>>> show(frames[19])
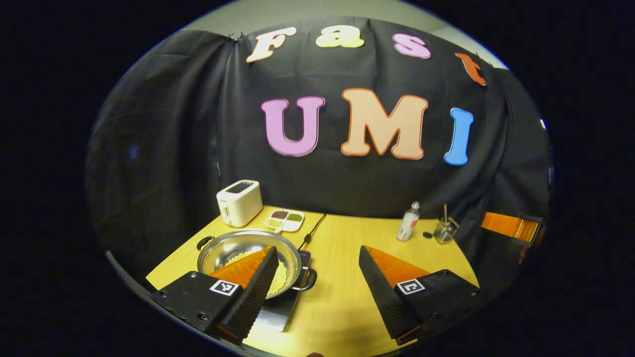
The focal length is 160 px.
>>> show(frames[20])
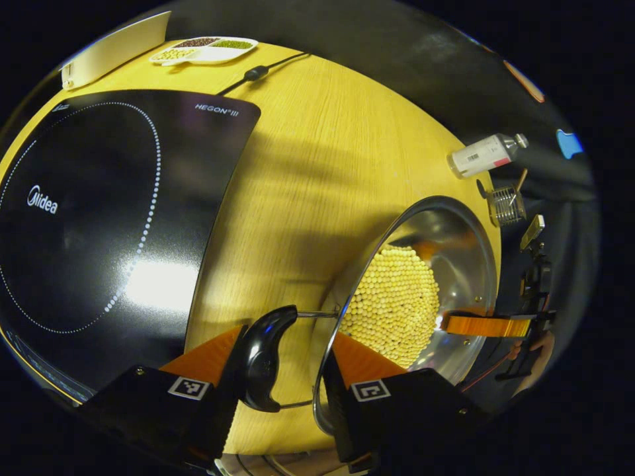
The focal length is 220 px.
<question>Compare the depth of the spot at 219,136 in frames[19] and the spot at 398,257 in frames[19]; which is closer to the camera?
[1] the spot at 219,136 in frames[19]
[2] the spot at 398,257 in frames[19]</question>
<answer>2</answer>
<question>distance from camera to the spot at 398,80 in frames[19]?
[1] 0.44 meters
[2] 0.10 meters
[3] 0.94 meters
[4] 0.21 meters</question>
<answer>1</answer>
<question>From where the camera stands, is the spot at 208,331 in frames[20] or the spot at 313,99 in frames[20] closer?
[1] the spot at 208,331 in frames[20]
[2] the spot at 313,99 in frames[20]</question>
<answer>1</answer>
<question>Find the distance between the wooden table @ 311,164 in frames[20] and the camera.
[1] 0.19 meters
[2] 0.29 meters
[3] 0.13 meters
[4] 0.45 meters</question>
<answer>1</answer>
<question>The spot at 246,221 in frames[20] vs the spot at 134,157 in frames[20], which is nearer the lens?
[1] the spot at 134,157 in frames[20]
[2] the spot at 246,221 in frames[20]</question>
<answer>1</answer>
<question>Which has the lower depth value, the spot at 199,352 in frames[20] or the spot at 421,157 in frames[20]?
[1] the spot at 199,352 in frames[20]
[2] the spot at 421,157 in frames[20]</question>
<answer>1</answer>
